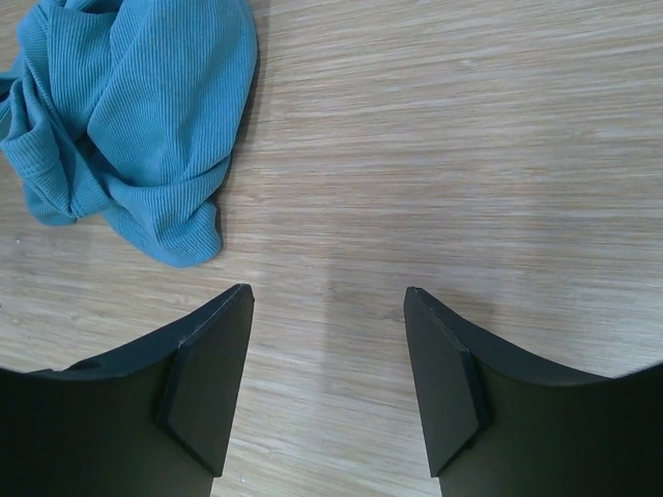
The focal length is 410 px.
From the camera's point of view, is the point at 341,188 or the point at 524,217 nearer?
the point at 524,217

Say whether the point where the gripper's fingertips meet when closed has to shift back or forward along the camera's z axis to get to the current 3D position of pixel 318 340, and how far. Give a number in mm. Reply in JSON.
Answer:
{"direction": "forward", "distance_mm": 58}

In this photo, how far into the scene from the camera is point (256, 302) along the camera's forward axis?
22.4 cm

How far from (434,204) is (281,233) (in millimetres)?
84

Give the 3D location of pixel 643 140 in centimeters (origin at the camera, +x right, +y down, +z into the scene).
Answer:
(12.5, -4.3, 16.1)

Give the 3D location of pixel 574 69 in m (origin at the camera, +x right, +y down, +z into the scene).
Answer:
(0.105, -0.078, 0.174)

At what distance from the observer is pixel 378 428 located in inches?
7.47

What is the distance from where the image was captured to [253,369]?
22.0 cm

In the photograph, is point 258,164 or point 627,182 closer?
point 627,182

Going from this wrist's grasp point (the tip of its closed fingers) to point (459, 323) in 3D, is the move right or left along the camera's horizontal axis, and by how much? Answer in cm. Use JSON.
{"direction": "right", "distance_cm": 3.6}

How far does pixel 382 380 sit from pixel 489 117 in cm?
13.3

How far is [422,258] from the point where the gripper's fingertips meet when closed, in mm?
63

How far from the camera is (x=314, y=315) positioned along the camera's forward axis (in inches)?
8.26

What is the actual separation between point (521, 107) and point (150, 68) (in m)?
0.18

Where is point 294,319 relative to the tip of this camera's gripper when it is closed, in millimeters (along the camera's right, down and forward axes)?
(-17, 20, 64)

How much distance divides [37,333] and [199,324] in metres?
0.27

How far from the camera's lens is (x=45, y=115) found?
21.3 centimetres

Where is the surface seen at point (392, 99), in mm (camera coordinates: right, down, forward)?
(30, -76, 207)

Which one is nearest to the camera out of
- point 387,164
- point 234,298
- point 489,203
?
point 234,298

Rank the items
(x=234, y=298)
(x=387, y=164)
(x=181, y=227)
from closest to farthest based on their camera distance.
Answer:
(x=234, y=298)
(x=387, y=164)
(x=181, y=227)

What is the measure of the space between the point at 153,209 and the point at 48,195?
0.184 feet

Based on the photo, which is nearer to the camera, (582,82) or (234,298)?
(234,298)

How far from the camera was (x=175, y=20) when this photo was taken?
7.71 inches

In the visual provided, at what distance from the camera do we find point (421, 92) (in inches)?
7.92

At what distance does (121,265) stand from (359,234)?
0.17 metres

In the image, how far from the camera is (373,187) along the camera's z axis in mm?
205

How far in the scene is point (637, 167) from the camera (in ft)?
0.53
